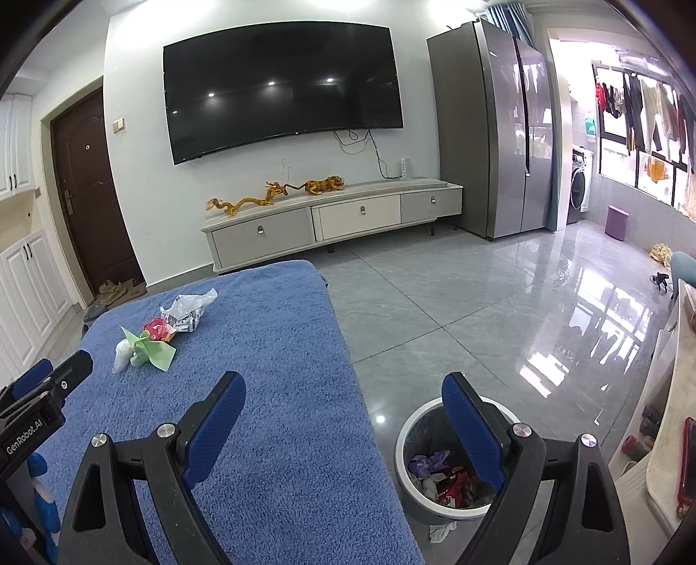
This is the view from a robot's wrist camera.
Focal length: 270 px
far object point x=343, y=251 vs point x=186, y=140: Point x=343, y=251
point x=444, y=267 camera depth: 146.6cm
white trash bin position in the image: x=409, y=439
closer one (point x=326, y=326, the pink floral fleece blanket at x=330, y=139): Pink floral fleece blanket not visible
